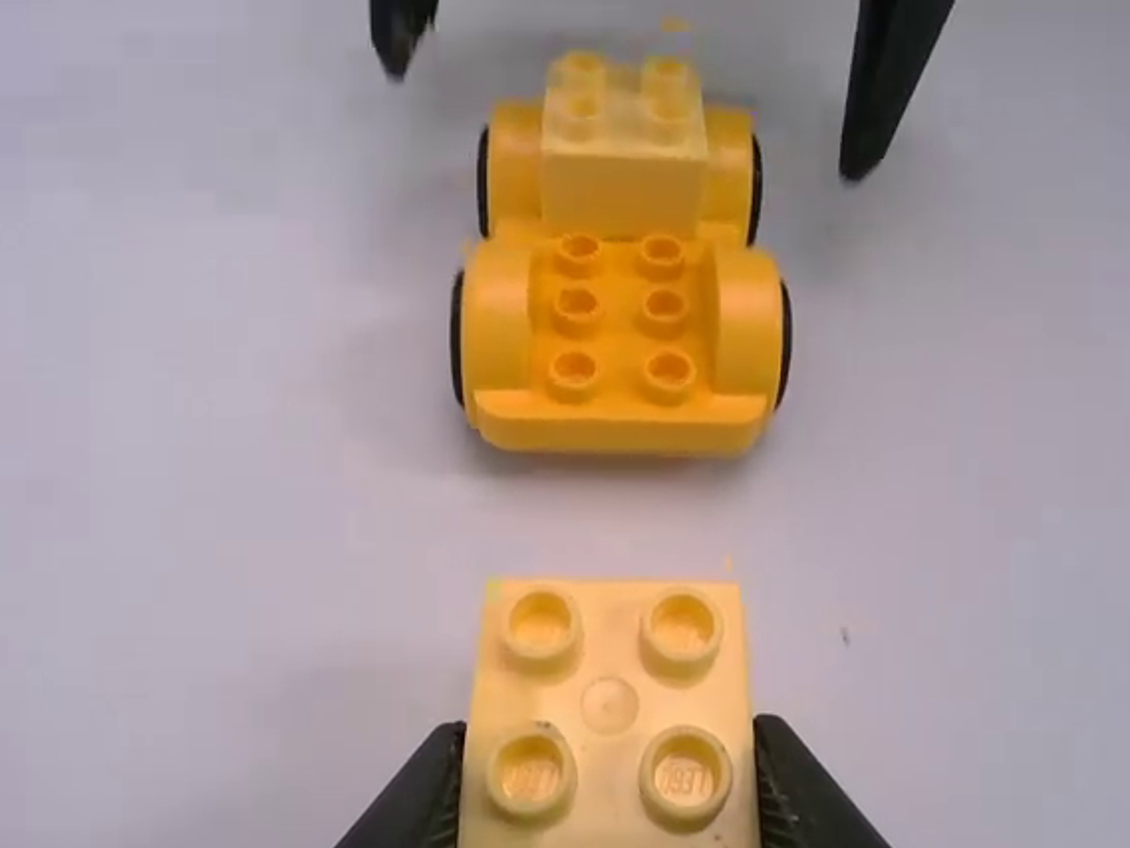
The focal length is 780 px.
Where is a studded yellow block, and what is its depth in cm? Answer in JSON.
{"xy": [608, 835], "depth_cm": 7.9}
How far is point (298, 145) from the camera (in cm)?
20.5
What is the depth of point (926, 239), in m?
0.194
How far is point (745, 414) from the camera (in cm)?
13.3
